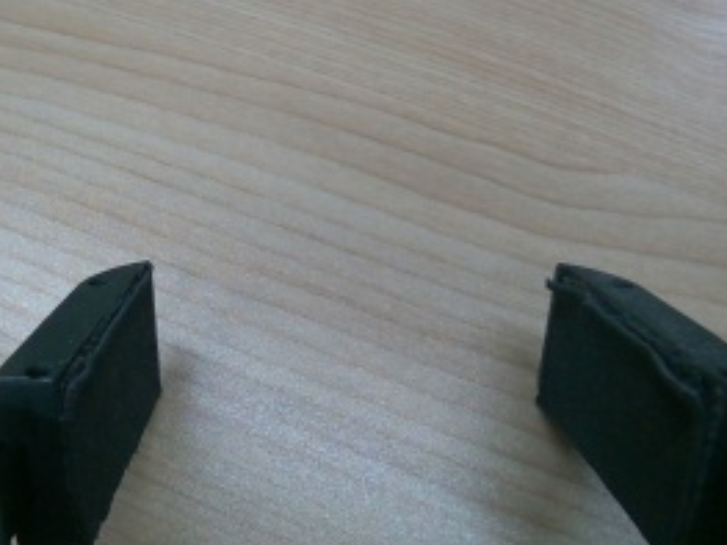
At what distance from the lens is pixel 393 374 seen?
10.9 centimetres

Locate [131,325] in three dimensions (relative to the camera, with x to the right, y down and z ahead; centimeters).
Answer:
(-3.1, 0.7, 7.8)

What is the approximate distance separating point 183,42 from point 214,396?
0.297ft

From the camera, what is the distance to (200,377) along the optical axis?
0.344 ft

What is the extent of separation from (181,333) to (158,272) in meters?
0.014

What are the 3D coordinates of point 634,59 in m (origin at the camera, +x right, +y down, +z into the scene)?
(0.065, -0.052, 0.152)

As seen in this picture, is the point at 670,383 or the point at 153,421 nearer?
the point at 670,383

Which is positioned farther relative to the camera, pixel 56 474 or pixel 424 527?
pixel 424 527

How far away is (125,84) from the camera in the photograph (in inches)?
5.36

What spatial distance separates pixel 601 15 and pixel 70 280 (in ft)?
0.471

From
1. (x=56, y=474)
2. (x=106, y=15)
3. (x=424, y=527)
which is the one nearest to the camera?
(x=56, y=474)

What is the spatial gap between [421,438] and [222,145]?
0.243ft

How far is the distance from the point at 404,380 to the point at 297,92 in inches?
2.83

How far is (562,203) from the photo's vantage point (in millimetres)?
130

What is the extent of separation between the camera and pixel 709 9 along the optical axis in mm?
163

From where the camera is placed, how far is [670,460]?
70 millimetres

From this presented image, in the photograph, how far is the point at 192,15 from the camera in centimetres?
14.9

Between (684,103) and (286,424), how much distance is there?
0.384 feet

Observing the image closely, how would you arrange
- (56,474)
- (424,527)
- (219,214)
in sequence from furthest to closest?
1. (219,214)
2. (424,527)
3. (56,474)

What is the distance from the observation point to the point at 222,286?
0.114 meters

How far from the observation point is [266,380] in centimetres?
10.6

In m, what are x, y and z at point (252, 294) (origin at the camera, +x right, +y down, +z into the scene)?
(-0.021, 0.004, 0.113)

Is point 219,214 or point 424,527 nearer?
point 424,527
